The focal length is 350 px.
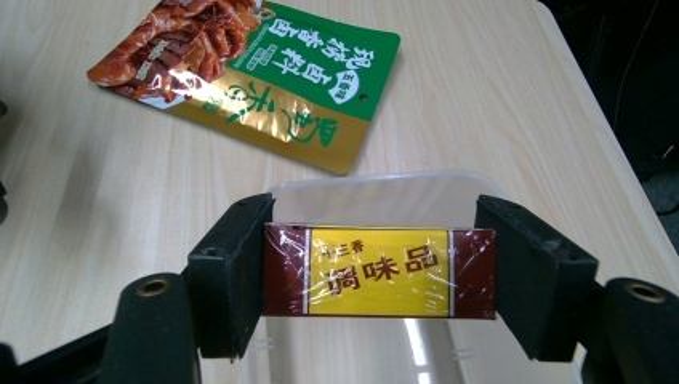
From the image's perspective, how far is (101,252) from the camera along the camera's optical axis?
23.0 cm

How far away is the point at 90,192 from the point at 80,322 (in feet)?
0.292

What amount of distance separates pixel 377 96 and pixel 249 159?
0.409 feet

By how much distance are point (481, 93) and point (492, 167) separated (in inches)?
3.36

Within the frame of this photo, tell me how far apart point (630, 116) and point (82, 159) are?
1404 mm

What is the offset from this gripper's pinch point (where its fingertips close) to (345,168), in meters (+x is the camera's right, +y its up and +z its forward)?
(-0.004, 0.025, 0.163)

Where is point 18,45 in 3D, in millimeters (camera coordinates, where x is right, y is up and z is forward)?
(-269, 123, 291)

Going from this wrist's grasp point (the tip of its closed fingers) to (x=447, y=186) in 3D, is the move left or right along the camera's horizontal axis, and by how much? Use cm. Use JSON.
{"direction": "right", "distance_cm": 5.1}

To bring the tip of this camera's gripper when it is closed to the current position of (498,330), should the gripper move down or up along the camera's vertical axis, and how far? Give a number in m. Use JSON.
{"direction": "down", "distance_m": 0.073}

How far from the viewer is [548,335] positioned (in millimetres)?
69

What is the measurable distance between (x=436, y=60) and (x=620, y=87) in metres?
1.100

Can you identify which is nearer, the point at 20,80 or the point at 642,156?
the point at 20,80

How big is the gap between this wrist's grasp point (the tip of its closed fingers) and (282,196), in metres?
0.072

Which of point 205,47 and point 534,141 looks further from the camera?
point 534,141

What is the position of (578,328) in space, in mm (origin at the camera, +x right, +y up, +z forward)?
(47, -27, 68)

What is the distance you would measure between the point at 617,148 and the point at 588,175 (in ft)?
0.184

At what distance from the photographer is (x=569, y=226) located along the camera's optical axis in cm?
29.4

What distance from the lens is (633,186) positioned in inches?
12.72

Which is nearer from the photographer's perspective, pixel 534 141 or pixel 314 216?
pixel 314 216

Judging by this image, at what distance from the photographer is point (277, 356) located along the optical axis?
219 millimetres

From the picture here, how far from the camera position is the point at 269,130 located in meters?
0.282

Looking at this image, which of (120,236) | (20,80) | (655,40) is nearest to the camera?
(120,236)

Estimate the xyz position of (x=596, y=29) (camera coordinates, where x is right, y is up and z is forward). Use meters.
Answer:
(0.818, 0.517, 1.097)

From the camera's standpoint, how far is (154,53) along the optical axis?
0.296 m

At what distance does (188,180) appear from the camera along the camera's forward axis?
0.261 metres

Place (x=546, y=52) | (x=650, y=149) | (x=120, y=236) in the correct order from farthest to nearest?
(x=650, y=149)
(x=546, y=52)
(x=120, y=236)

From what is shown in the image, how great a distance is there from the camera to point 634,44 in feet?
3.415
